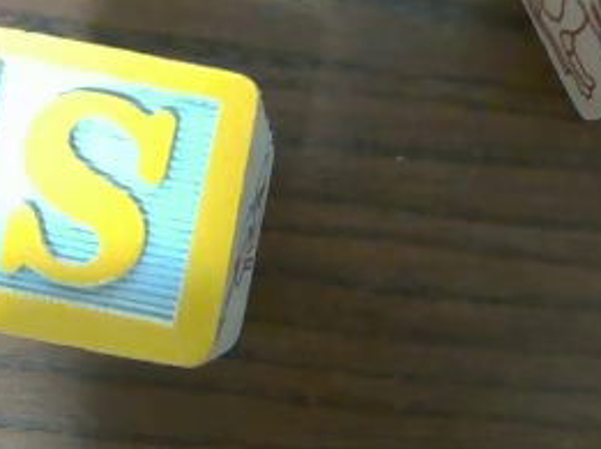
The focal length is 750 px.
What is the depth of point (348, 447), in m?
0.105
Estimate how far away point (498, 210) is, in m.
0.105
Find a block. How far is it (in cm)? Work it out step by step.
Location: (107, 150)
Opposite edges: (71, 344), (128, 52)
Size in the image = √((128 − 71)² + (344 − 52)²) = 298 px
Physical size ≈ 3.0 cm
Depth = focal length × physical size / size in the image = 750 × 3.0 / 298 = 7.6 cm
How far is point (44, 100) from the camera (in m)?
0.074
